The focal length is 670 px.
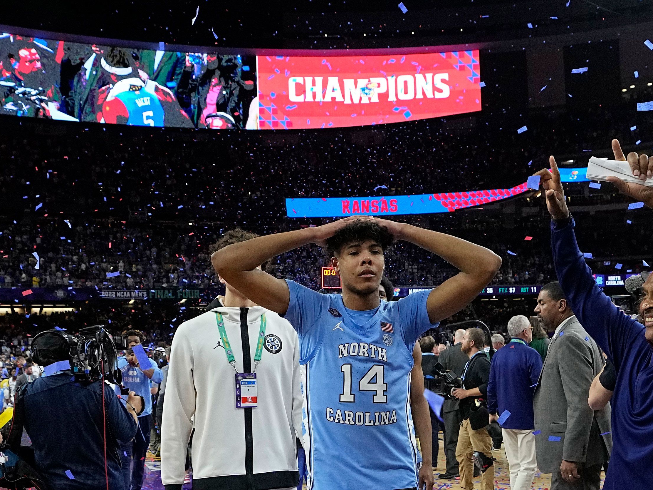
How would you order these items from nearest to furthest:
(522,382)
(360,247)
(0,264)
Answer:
(360,247), (522,382), (0,264)

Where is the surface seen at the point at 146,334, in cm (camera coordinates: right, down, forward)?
(-745, 370, 2778)

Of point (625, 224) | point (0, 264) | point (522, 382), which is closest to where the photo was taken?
point (522, 382)

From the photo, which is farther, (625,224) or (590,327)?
(625,224)

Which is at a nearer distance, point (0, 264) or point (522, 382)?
point (522, 382)

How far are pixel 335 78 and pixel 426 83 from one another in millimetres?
4242

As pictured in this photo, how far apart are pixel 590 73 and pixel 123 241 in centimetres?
2235

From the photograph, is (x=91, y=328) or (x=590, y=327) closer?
(x=590, y=327)

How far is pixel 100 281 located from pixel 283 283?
84.5 feet

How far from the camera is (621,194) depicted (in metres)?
30.2

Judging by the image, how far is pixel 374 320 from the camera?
2.63m

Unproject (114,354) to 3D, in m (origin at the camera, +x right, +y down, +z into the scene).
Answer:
(-1.25, 0.64, 3.95)

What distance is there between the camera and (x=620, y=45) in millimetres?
29981

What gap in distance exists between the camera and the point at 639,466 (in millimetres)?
2290

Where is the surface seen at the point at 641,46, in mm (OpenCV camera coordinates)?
(13673, -8590, 29475)

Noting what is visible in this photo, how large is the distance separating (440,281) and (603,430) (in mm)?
25071

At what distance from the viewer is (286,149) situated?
109 feet

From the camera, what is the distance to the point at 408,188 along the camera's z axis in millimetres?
31859

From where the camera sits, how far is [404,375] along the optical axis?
2.58 meters

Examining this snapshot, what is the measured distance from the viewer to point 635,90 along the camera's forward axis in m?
29.4

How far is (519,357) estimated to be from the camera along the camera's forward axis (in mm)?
5513

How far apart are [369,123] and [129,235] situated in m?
12.3

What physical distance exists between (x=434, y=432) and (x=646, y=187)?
26.8 feet
